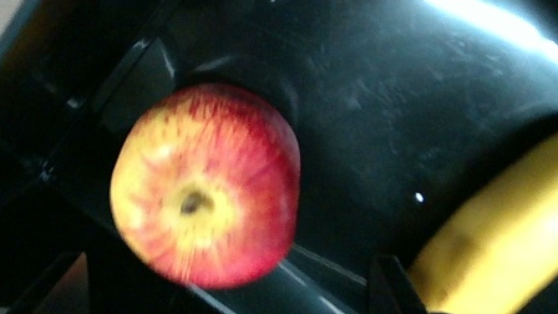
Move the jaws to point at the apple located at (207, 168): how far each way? 6 millimetres to the left, then 41 millimetres up
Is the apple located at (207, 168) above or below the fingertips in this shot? above
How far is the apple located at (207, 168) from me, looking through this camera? about 155 millimetres
